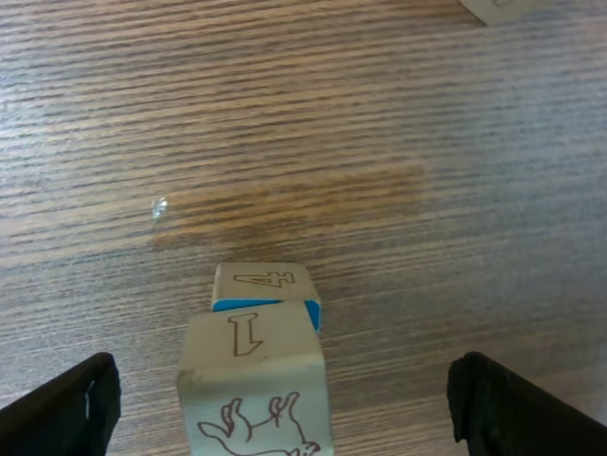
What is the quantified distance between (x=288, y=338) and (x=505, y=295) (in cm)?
10.3

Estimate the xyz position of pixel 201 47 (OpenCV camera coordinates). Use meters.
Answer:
(-0.030, -0.054, 0.121)

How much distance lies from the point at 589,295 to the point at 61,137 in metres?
0.198

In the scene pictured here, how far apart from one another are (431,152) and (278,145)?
52 mm

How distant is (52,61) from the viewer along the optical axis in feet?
0.382

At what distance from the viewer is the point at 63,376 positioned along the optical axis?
0.251 feet

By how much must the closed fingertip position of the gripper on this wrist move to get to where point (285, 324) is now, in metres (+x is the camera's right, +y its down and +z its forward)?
(-0.001, -0.011, 0.004)

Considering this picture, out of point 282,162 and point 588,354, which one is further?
point 588,354

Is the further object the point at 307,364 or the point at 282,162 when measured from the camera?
the point at 282,162

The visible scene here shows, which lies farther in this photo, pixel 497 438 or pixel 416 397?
pixel 416 397

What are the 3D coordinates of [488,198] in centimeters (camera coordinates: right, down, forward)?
(6.5, -1.0, 14.7)

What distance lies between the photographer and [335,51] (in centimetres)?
12.7

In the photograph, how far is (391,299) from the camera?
0.151 meters

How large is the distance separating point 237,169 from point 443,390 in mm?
119

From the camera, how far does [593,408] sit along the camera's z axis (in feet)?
0.587

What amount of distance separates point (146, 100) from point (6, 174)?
48mm

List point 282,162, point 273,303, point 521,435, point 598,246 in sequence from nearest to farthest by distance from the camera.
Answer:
point 521,435 < point 273,303 < point 282,162 < point 598,246

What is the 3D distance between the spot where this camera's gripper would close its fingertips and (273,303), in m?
0.021

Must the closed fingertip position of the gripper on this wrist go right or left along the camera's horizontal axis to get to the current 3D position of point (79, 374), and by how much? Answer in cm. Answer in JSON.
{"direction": "left", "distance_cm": 4.0}

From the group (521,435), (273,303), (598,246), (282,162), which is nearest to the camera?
(521,435)

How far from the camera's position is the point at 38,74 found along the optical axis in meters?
0.117

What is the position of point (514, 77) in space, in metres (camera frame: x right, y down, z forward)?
(0.070, -0.050, 0.137)

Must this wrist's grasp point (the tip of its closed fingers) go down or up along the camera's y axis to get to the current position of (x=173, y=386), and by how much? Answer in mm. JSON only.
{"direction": "down", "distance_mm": 24}

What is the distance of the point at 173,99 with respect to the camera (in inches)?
4.87

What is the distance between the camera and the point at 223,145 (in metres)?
0.129

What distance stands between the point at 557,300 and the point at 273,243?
0.114 metres

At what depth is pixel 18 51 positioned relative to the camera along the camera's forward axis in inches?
4.52
